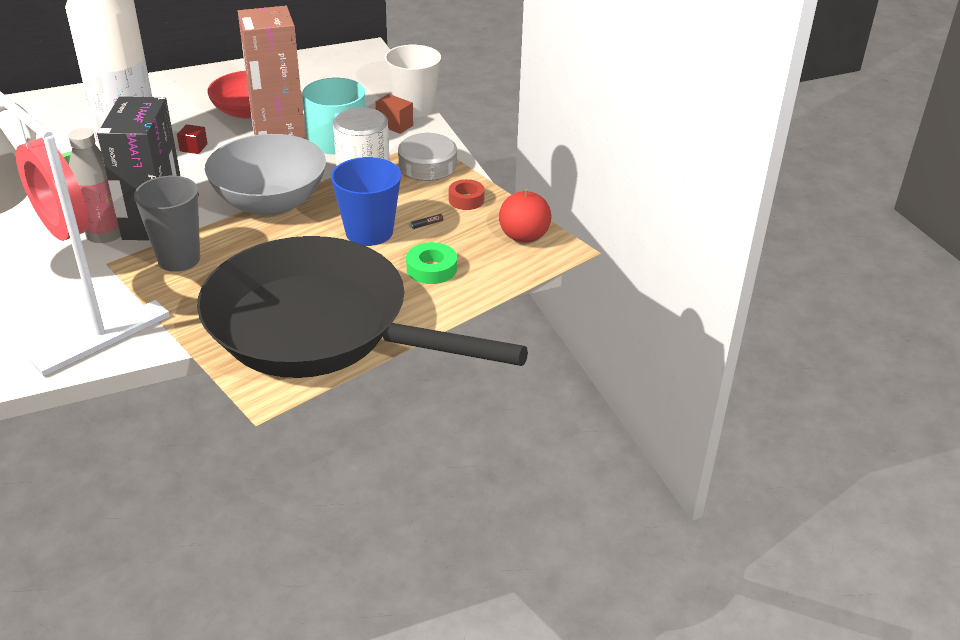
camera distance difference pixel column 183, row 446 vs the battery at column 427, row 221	1.7 ft
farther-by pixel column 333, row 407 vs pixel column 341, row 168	2.1 ft
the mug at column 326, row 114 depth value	5.1 ft
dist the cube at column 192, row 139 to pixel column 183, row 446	2.1 ft
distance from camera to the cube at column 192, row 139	5.2 ft
